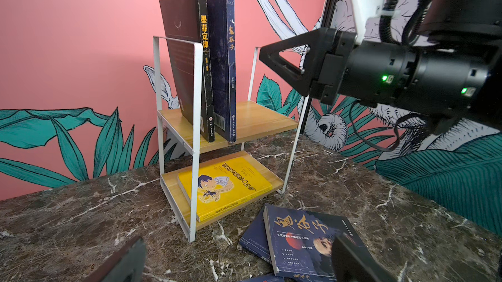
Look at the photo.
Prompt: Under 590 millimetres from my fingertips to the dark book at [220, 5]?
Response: yes

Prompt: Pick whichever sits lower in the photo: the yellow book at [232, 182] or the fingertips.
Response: the fingertips

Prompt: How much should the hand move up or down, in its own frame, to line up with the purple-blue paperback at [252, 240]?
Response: down 279 millimetres

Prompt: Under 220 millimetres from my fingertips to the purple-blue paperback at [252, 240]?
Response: no

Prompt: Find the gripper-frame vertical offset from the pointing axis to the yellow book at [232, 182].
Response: down 238 millimetres

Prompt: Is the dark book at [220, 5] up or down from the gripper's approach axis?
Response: up

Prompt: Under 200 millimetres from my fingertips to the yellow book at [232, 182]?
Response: no

